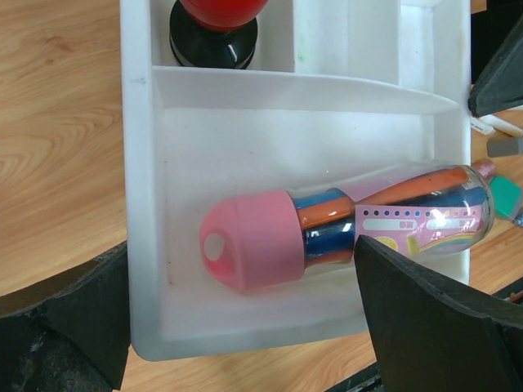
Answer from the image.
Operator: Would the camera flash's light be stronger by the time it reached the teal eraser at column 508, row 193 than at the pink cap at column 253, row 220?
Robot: no
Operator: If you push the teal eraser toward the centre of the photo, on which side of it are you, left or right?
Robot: right
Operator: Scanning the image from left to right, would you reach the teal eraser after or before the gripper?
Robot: after
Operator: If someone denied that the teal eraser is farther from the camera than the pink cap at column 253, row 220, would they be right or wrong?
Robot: wrong
